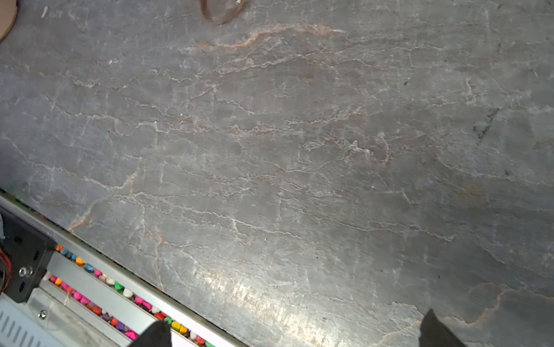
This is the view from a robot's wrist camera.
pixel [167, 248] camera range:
31.5 cm
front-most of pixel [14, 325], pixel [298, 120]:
pixel [298, 120]
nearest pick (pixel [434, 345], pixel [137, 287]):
pixel [434, 345]
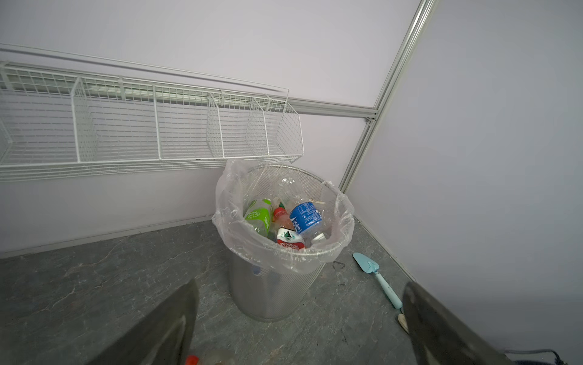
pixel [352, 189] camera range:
101.7 cm
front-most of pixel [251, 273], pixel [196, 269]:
pixel [251, 273]
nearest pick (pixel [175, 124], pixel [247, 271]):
pixel [247, 271]
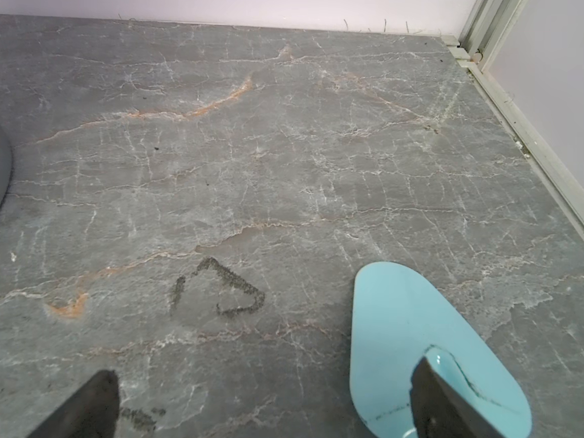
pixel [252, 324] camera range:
17.7 cm
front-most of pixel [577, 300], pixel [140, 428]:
pixel [140, 428]
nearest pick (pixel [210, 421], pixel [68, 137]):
pixel [210, 421]
